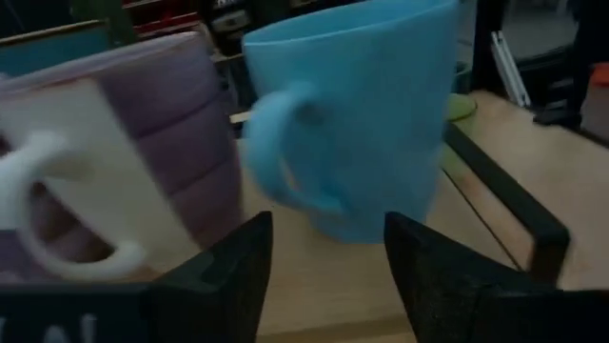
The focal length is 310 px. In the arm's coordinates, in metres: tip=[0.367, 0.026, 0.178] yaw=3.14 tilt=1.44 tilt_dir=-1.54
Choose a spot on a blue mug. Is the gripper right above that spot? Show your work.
Blue mug: pixel (352, 63)
Where the gripper would land: (352, 300)
Offset right in the picture ~ 0.016 m
Offset up in the picture ~ 0.007 m
Picture right, in the arm's axes = (cos(yaw), sin(yaw)) = (cos(3.14), sin(3.14)) = (-1.000, 0.002)
Picture up, in the arm's axes = (-sin(yaw), cos(yaw)) = (-0.002, -1.000)
Move = offset right * picture right + offset up * picture up = 0.016 * (-1.000, 0.002) + 0.007 * (-0.002, -1.000) = (-0.016, -0.007) m
Goal = tip + move = (0.367, 0.026) + (-0.016, -0.007) = (0.351, 0.019) m
Length of the move = sqrt((-0.016)**2 + (-0.007)**2) = 0.017 m
Lined up (within 0.02 m)? 0.017 < 0.02, so yes
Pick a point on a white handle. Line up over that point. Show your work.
White handle: pixel (26, 163)
Where the gripper would land: (352, 300)
Offset right in the picture ~ -0.087 m
Offset up in the picture ~ -0.004 m
Picture right, in the arm's axes = (cos(yaw), sin(yaw)) = (cos(3.14), sin(3.14)) = (-1.000, 0.002)
Picture up, in the arm's axes = (-sin(yaw), cos(yaw)) = (-0.002, -1.000)
Move = offset right * picture right + offset up * picture up = -0.087 * (-1.000, 0.002) + (-0.004) * (-0.002, -1.000) = (0.087, 0.004) m
Goal = tip + move = (0.367, 0.026) + (0.087, 0.004) = (0.454, 0.030) m
Length of the move = sqrt(0.087**2 + 0.004**2) = 0.087 m
Already lined up (within 0.02 m)? 0.087 >= 0.02, so no
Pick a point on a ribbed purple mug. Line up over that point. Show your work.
Ribbed purple mug: pixel (117, 132)
Where the gripper would land: (352, 300)
Offset right in the picture ~ -0.066 m
Offset up in the picture ~ 0.012 m
Picture right, in the arm's axes = (cos(yaw), sin(yaw)) = (cos(3.14), sin(3.14)) = (-1.000, 0.002)
Picture up, in the arm's axes = (-sin(yaw), cos(yaw)) = (-0.002, -1.000)
Move = offset right * picture right + offset up * picture up = -0.066 * (-1.000, 0.002) + 0.012 * (-0.002, -1.000) = (0.066, -0.012) m
Goal = tip + move = (0.367, 0.026) + (0.066, -0.012) = (0.433, 0.014) m
Length of the move = sqrt(0.066**2 + (-0.012)**2) = 0.067 m
Already lined up (within 0.02 m)? 0.067 >= 0.02, so no
